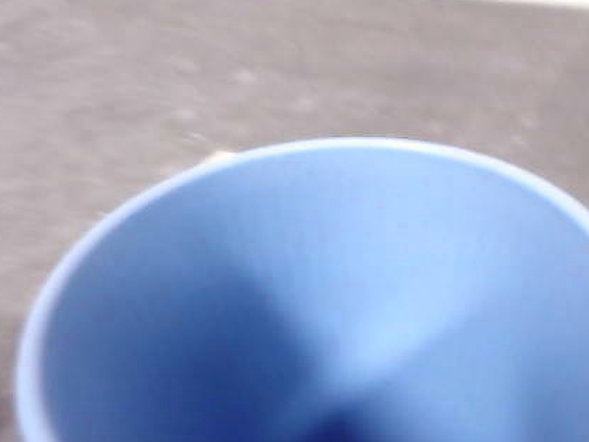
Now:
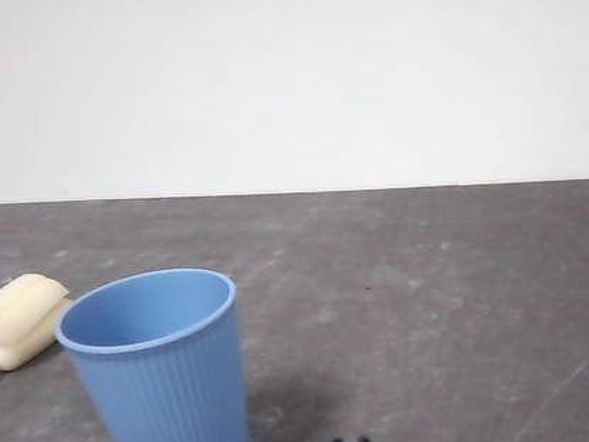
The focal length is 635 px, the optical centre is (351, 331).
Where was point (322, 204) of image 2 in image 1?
[584, 31]
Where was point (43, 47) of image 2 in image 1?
out of view
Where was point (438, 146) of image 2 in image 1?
out of view
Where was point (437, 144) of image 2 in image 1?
out of view
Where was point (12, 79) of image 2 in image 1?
out of view
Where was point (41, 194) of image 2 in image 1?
out of view
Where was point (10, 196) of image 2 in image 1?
out of view
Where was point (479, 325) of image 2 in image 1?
out of view
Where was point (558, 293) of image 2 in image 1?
out of view
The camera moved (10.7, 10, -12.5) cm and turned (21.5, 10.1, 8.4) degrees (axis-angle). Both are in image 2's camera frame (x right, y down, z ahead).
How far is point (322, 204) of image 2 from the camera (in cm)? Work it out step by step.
In image 1: (584, 31)
Lens distortion: small
With the camera's turn undone = (584, 31) rotated by (-21.5, -10.1, -8.4) degrees = (423, 277)
Parallax in x = 423 - 322 = 101 px
Pixels from centre = 423 - 351 = 72 px
Depth = (focal length × move right - pixels from centre × move ahead) / parallax = (635 × 10.7 - 72 × (-12.5)) / 101 = (6794.5 - (-900)) / 101 = 7694.5 / 101 = 76.2 cm
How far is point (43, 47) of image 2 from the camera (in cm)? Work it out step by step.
In image 1: out of view, so can't triangulate
Depth ≈ 79.9 cm
